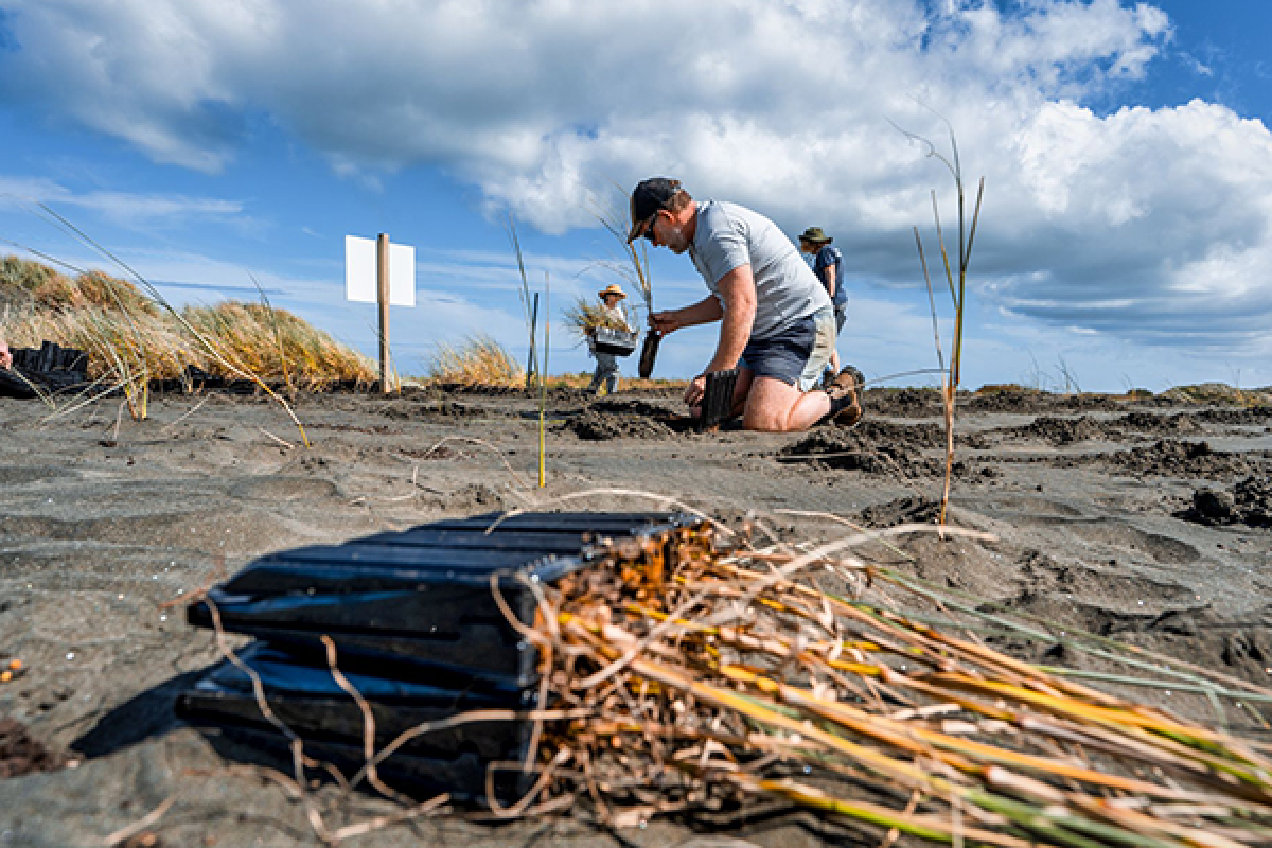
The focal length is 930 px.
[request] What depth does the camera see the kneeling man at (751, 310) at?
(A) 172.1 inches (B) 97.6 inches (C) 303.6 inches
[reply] (A)
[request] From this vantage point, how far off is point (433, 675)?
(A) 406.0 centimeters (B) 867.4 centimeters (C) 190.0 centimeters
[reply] (C)
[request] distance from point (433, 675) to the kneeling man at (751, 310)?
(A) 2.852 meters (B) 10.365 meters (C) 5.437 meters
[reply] (A)
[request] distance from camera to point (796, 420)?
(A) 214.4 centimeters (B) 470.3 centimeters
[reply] (B)
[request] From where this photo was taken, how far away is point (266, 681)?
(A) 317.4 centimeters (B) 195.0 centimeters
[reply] (B)
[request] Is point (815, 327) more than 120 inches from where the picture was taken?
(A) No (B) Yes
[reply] (B)
